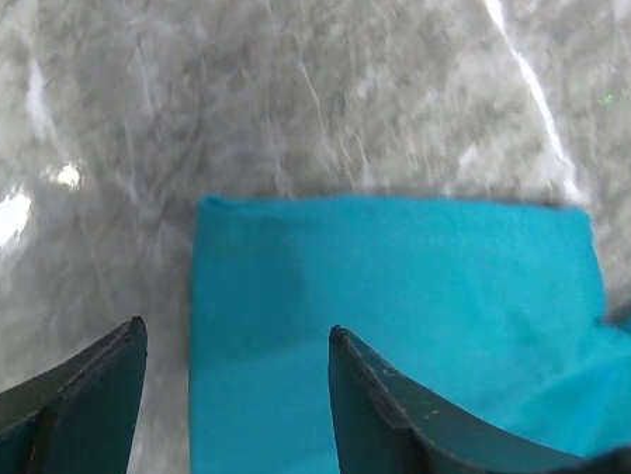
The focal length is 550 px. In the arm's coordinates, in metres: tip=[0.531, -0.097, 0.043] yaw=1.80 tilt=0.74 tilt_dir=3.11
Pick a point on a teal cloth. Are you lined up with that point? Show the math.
Teal cloth: at (477, 296)
Spot straight below the gripper: (219, 312)
Error right in the image: about 0.088 m
Error up in the image: about 0.004 m
Image right, in the arm's axes = (cos(yaw), sin(yaw)) = (cos(1.80), sin(1.80)) = (-0.227, 0.974)
Image up, in the arm's axes = (-sin(yaw), cos(yaw)) = (-0.974, -0.227)
Move = error right * image right + error up * image up = 0.088 * (-0.227, 0.974) + 0.004 * (-0.974, -0.227) = (-0.024, 0.085) m
Goal = tip + move = (0.531, -0.097) + (-0.024, 0.085) = (0.507, -0.012) m
Length of the move = sqrt((-0.024)^2 + 0.085^2) = 0.088 m
Lined up (within 0.02 m)? 0.088 >= 0.02, so no
